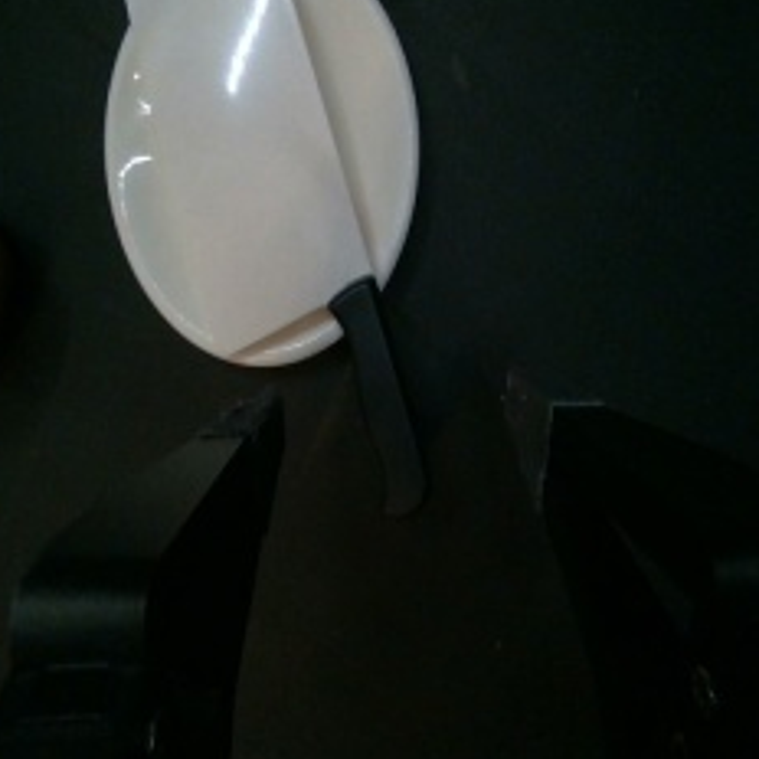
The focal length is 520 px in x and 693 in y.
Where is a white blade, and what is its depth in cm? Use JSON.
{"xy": [240, 73], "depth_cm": 16.8}
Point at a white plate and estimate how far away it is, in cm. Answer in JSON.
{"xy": [165, 253], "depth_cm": 17.4}
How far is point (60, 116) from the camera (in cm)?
18.9
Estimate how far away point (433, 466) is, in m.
0.183
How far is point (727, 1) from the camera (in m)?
0.164
